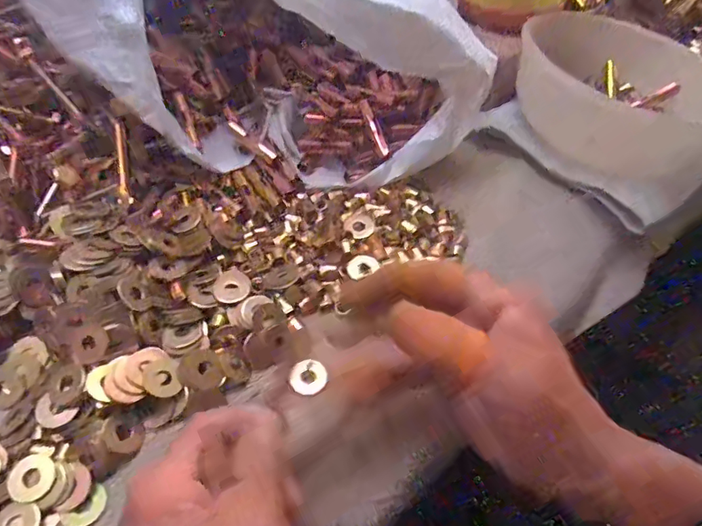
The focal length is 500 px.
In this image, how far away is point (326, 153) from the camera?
1.196 ft

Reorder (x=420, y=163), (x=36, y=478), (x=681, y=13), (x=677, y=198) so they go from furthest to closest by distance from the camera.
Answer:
(x=681, y=13)
(x=420, y=163)
(x=677, y=198)
(x=36, y=478)

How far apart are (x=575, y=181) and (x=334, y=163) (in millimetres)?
169

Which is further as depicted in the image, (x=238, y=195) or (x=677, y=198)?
(x=238, y=195)

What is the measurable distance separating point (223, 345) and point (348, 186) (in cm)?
14.7

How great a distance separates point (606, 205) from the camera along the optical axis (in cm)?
33.2

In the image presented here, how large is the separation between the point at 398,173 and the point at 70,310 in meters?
0.220

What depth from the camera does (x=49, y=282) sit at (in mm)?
276

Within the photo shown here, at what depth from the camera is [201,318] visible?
0.936ft

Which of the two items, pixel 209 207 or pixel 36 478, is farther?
pixel 209 207

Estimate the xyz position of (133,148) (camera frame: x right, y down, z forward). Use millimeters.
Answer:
(-146, -77, 334)

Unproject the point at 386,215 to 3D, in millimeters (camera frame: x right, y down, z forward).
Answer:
(24, -32, 340)

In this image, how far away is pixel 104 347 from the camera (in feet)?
0.860

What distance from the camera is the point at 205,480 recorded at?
0.193 metres

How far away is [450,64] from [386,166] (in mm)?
79

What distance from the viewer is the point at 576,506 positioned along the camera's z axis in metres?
0.287

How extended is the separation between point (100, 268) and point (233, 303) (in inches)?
2.96

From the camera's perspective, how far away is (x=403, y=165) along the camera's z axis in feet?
1.143

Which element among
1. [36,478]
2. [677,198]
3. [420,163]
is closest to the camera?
[36,478]

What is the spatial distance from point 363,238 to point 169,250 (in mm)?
122

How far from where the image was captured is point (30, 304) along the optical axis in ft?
0.900

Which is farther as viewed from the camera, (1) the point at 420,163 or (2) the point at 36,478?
(1) the point at 420,163

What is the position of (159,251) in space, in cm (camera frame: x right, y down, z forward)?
(-11.4, -0.7, 29.5)
